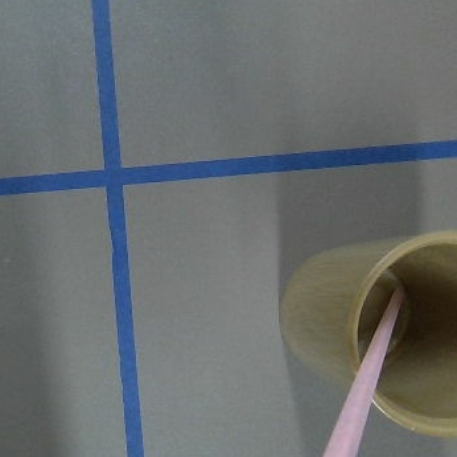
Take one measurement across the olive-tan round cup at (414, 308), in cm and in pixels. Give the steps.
Physical span ≈ 7.9 cm
Opposite edges: (404, 238), (434, 435)
Span in pixels = √((434 - 404)² + (435 - 238)²) = 199 px
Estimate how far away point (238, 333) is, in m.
0.370
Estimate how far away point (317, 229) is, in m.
0.366
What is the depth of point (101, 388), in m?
0.373
